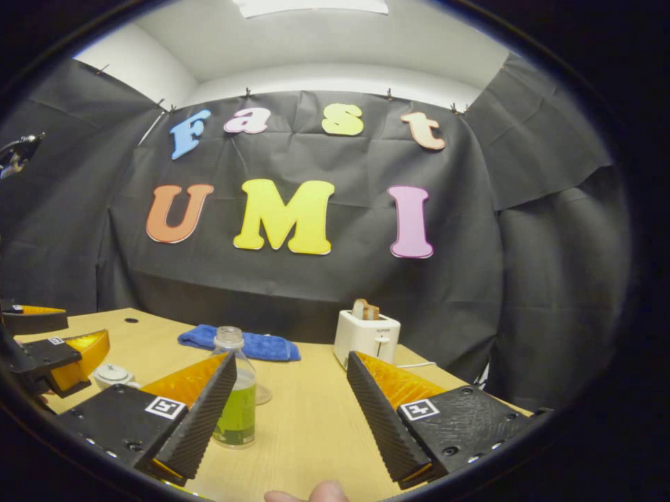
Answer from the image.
Tell me which of the spot at pixel <170, 298> and the spot at pixel <234, 112> is more distant from the lens.
Options: the spot at pixel <234, 112> | the spot at pixel <170, 298>
Answer: the spot at pixel <234, 112>
Estimate depth: the spot at pixel <237, 418>.
Options: 8.5 cm | 15.0 cm
Answer: 15.0 cm
which one closer to camera, the spot at pixel <199, 117> or the toaster @ <366, 337>?
Options: the spot at pixel <199, 117> | the toaster @ <366, 337>
Answer: the toaster @ <366, 337>
